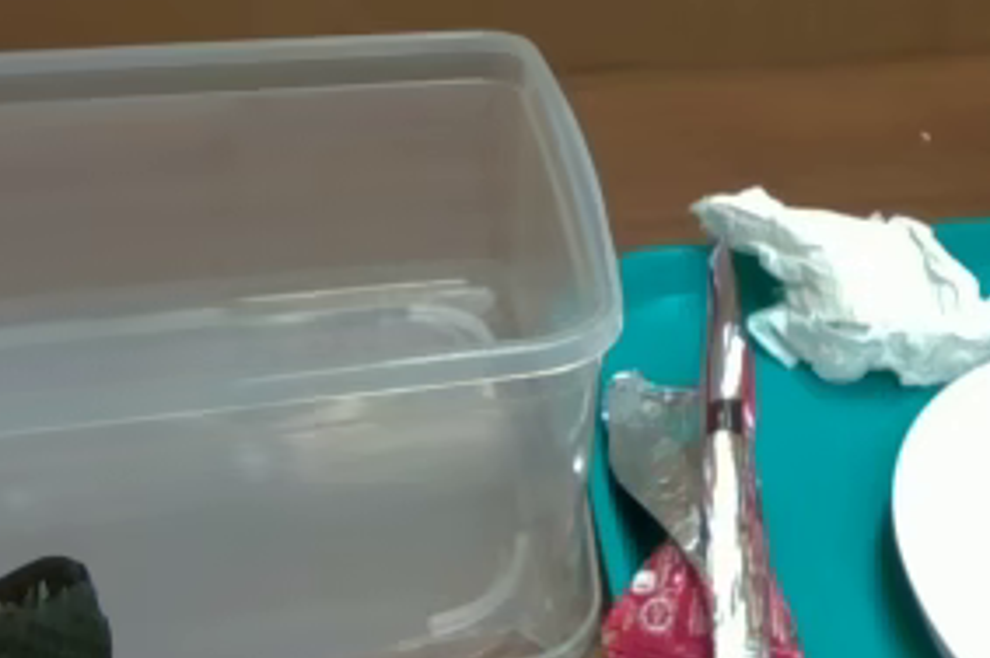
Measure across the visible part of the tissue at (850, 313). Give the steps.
Physical size ≈ 5.6 cm
Endpoints: (838, 378), (869, 220)
Size in pixels = √((869 − 838)² + (378 − 220)²) = 161 px
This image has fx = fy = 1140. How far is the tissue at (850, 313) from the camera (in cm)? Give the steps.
Distance = focal length × physical size / size in pixels = 1140 × 5.6 / 161 = 39.7 cm
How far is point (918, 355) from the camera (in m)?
0.378
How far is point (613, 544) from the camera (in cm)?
30.6
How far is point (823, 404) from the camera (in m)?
0.381
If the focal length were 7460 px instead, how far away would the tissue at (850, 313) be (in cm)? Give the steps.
Distance = focal length × physical size / size in pixels = 7460 × 5.6 / 161 = 259.5 cm
